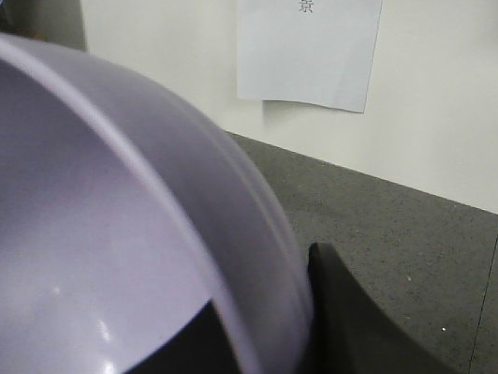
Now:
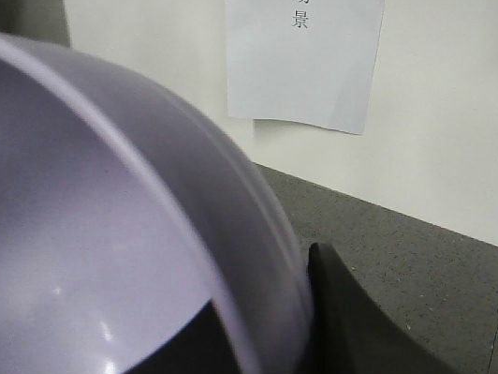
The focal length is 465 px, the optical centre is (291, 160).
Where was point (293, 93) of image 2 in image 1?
[299, 74]
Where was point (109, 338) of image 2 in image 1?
moved
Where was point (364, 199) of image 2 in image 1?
[365, 172]
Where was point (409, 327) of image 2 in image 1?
[410, 279]
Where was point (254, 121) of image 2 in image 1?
[262, 102]
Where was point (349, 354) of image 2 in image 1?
on the gripper
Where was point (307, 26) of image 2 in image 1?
[312, 11]
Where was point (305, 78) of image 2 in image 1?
[311, 59]
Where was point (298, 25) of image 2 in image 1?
[303, 10]
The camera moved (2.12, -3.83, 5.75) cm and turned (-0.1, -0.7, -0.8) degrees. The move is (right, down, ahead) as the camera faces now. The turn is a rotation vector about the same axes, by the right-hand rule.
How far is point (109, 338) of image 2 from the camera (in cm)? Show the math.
Match in image 1: it moved, so can't triangulate
Estimated depth ≈ 15.6 cm
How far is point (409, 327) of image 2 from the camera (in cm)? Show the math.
Match in image 1: (410, 279)
Lens distortion: small
With the camera's turn undone = (410, 279) rotated by (0.1, 0.7, 0.8) degrees = (414, 280)
Disparity in y = 280 - 327 = -47 px
Pixels from centre = 280 - 160 = 120 px
Depth = (focal length · move down - pixels from centre · move ahead) / disparity = (465 · (-3.83) - 120 · 5.75) / (-47) = (-1780.95 - 690) / (-47) = -2470.95 / (-47) = 52.6 cm
